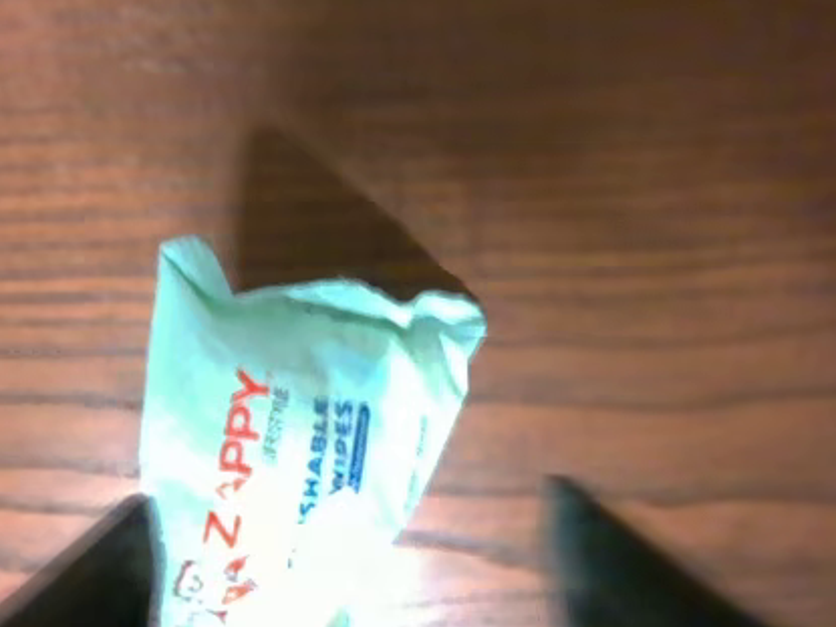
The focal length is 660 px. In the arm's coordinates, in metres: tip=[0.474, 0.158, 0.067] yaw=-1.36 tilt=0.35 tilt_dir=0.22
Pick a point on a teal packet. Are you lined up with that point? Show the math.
Teal packet: pixel (295, 468)
Spot straight below the gripper: (337, 451)
Gap right in the picture ≈ -0.009 m
Gap up in the picture ≈ -0.003 m
Picture right, in the arm's axes = (cos(yaw), sin(yaw)) = (cos(-1.36), sin(-1.36)) = (0.209, -0.978)
Picture up, in the arm's axes = (-sin(yaw), cos(yaw)) = (0.978, 0.209)
Move = gap right · picture right + gap up · picture up = -0.009 · (0.209, -0.978) + (-0.003) · (0.978, 0.209) = (-0.005, 0.008) m
Goal = tip + move = (0.474, 0.158) + (-0.005, 0.008) = (0.469, 0.166) m
Length of the move = √((-0.005)² + 0.008²) = 0.009 m
Lined up (within 0.02 m)? 0.009 < 0.02, so yes
